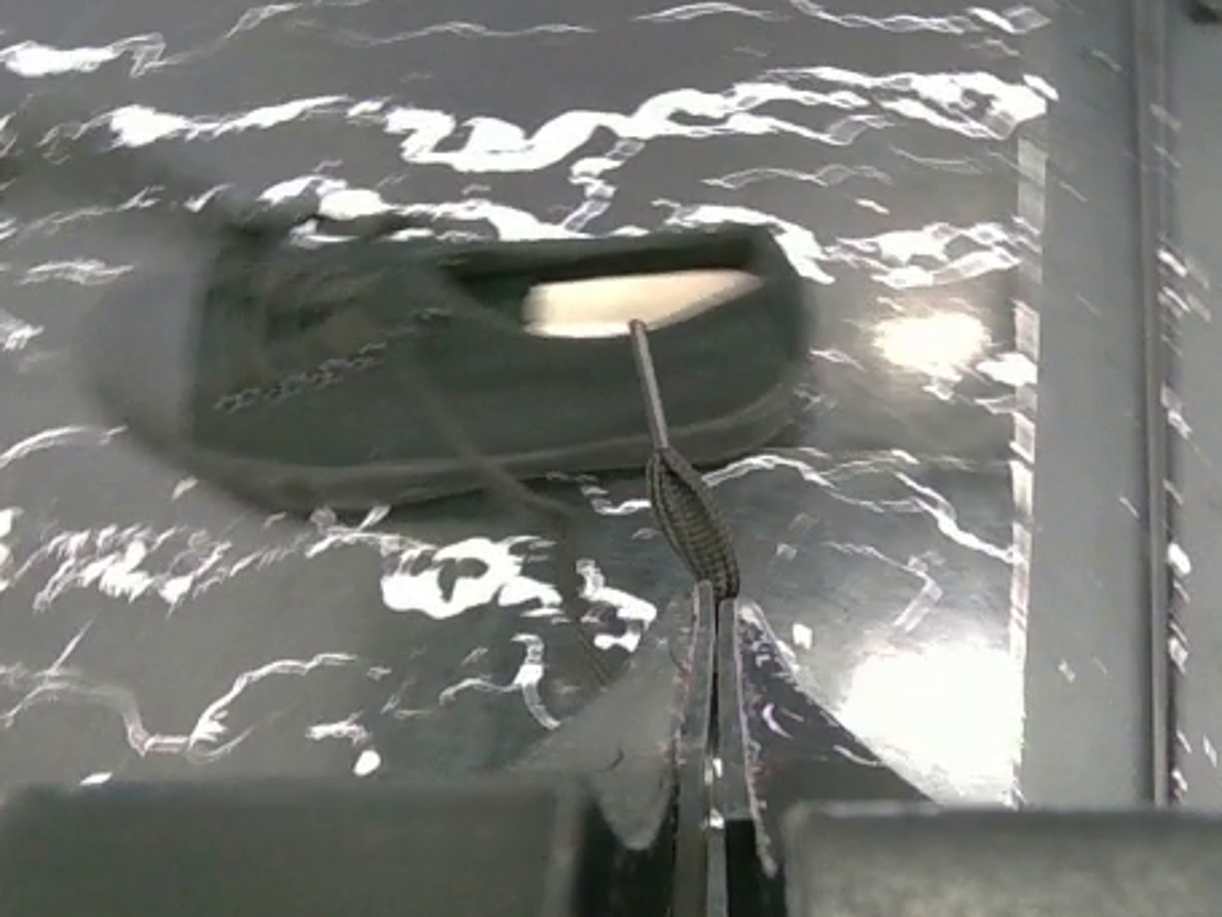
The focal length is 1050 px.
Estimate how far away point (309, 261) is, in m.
0.332
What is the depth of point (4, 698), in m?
0.352
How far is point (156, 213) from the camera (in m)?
0.412
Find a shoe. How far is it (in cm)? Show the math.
Position in the image: (338, 374)
Opposite edges: (89, 372), (805, 368)
Size in the image = √((805 − 89)² + (372 − 368)²) = 716 px
Real size ≈ 23.7 cm
Depth = focal length × real size / size in the image = 1050 × 23.7 / 716 = 34.8 cm
